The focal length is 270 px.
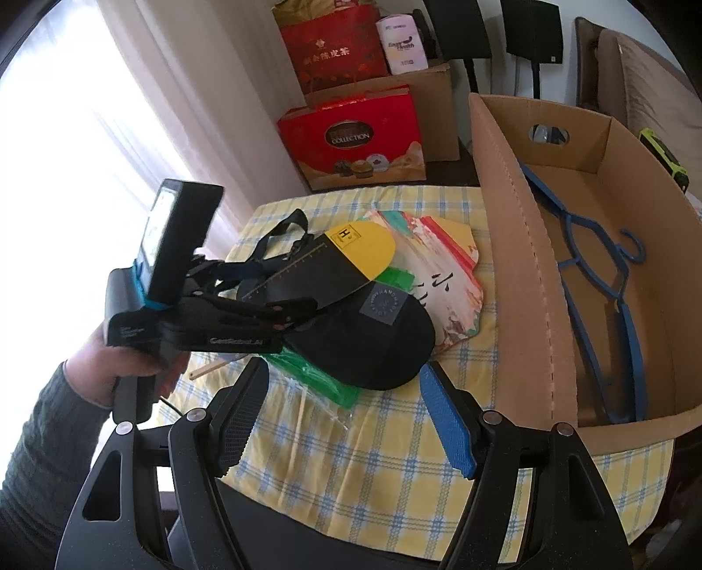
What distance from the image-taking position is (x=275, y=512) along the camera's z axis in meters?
0.168

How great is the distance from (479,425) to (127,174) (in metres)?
0.508

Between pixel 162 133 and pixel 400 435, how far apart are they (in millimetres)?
473

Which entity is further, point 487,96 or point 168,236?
point 487,96

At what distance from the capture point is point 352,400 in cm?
21.1

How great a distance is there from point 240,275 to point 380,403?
18.7 cm

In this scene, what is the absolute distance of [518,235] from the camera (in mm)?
142

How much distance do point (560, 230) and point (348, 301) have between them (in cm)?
25.2

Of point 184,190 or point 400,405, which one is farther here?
point 400,405

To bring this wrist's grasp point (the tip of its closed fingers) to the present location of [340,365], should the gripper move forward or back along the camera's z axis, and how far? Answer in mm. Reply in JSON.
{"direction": "forward", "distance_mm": 84}

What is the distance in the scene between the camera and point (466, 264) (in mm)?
248

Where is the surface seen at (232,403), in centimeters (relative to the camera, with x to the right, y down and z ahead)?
(-3.8, 3.8, 8.0)

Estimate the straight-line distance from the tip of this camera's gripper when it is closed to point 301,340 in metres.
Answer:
0.108

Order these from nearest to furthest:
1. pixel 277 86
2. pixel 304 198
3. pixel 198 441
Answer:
pixel 198 441, pixel 304 198, pixel 277 86

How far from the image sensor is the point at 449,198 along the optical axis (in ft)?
1.015

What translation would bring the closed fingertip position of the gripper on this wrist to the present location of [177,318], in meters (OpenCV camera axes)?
(-0.099, -0.020, 0.009)

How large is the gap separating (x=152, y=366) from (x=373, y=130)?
1.974 feet

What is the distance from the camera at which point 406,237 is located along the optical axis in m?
0.292

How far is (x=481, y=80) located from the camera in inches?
23.79

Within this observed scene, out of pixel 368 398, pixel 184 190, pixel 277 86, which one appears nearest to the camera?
pixel 184 190

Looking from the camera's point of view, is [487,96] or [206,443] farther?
[487,96]

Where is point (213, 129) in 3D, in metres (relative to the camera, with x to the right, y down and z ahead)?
(-0.225, -0.279, 0.366)

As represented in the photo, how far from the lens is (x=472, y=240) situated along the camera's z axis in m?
0.260

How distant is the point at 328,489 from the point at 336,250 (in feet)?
0.743

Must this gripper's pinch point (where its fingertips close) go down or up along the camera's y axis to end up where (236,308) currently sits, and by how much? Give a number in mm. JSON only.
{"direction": "up", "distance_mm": 24}

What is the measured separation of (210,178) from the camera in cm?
36.6

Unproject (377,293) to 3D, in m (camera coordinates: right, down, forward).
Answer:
(0.030, 0.002, 0.238)
